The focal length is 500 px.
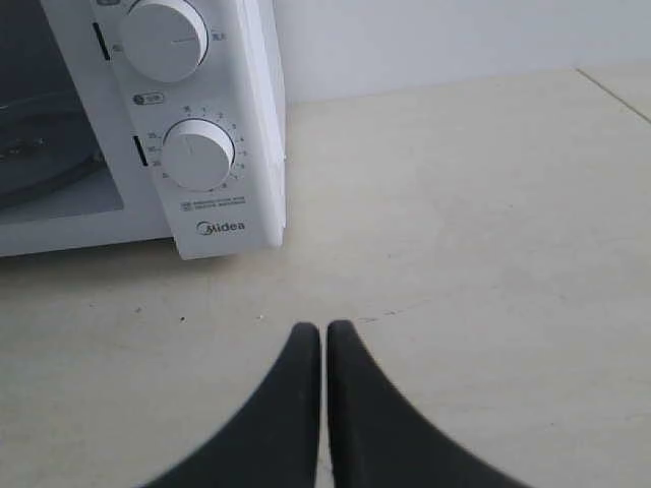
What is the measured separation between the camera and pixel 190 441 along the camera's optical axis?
0.961 feet

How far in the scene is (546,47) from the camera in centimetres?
63.9

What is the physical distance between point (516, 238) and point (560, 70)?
369 mm

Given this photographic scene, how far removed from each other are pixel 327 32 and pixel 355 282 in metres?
0.355

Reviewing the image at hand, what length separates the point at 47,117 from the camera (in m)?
0.445

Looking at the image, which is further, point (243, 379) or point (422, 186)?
point (422, 186)

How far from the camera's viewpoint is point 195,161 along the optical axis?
32.8 cm

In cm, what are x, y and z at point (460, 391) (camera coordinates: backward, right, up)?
(-30.0, 8.1, -10.0)

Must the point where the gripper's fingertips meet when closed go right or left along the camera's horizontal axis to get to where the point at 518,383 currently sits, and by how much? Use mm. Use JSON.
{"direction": "right", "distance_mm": 114}

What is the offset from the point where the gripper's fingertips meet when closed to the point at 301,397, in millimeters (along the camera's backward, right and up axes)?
(37, -5, 5)

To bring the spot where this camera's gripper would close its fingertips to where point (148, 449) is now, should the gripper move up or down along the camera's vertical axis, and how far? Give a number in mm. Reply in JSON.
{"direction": "down", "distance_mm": 97}

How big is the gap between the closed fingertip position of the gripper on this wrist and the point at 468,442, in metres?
0.193

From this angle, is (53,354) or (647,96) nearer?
(53,354)

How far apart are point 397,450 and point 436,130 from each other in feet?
1.753

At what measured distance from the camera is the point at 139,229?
411mm

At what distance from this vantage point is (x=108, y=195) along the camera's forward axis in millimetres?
419

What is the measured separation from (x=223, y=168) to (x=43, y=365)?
0.187 meters

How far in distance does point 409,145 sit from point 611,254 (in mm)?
236

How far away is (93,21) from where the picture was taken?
11.34 inches

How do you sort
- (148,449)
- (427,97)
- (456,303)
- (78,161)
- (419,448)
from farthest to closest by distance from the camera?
(427,97)
(78,161)
(456,303)
(148,449)
(419,448)

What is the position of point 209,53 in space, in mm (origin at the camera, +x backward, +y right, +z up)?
(-297, -68, 100)

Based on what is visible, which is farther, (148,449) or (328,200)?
(328,200)

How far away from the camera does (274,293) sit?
385 mm

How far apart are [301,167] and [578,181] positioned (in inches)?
10.51

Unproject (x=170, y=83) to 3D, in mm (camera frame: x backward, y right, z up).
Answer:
(-307, -94, 85)

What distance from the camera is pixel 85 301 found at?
1.311ft

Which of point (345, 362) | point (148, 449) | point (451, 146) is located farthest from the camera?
point (451, 146)
